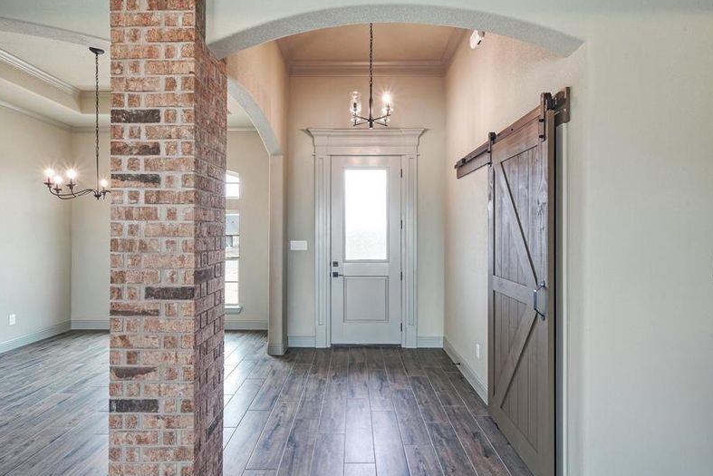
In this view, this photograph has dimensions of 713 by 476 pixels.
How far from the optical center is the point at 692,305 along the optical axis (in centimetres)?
205

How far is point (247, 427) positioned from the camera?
9.99 ft

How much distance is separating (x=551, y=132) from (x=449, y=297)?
9.62 feet

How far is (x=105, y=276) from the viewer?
607 centimetres

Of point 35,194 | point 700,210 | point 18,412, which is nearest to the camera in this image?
point 700,210

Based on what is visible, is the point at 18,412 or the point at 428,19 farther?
the point at 18,412

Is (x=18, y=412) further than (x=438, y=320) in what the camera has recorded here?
No

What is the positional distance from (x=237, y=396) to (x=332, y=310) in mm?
1803

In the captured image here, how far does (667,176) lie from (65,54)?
510 cm

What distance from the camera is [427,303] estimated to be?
5211 mm

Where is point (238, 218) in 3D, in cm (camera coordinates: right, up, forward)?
(-177, 30, 626)

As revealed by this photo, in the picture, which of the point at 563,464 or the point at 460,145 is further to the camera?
the point at 460,145

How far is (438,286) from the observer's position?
17.1ft

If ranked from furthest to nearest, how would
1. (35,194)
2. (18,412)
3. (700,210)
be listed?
(35,194) → (18,412) → (700,210)

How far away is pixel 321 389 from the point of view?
150 inches

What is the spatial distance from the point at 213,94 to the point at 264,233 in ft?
13.7

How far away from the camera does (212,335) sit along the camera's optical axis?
7.13ft

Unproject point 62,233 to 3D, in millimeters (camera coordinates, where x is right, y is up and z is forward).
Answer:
(-4199, 65, 5940)

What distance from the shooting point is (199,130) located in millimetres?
2009

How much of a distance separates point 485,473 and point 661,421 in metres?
0.97

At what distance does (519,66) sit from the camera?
285 cm

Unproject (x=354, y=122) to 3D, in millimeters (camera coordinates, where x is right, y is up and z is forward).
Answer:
(-22, 1133, 4140)

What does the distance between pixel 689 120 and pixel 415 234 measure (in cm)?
331
